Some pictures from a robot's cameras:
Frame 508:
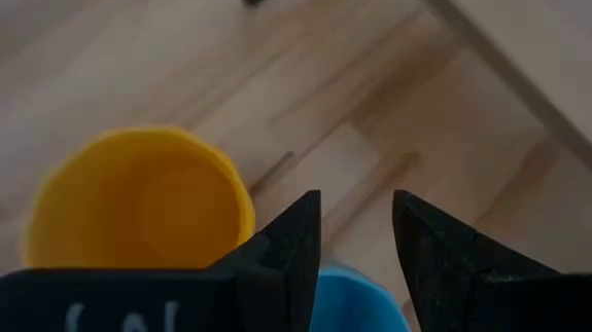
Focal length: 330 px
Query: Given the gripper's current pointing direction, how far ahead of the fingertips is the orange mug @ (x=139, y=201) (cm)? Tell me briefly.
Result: 8.8 cm forward.
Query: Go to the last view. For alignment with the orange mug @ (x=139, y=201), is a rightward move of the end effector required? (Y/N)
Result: N
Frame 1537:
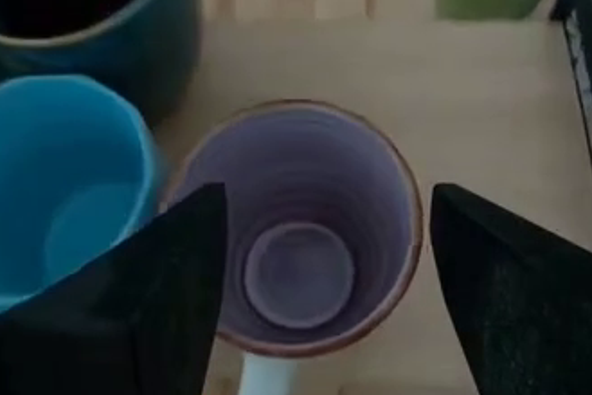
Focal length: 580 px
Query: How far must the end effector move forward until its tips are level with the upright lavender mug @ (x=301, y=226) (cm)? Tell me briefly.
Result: I'd say 12.8 cm.
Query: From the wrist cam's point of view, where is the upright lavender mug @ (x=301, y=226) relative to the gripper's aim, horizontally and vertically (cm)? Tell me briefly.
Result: Correction is 0.4 cm to the left and 7.9 cm down.
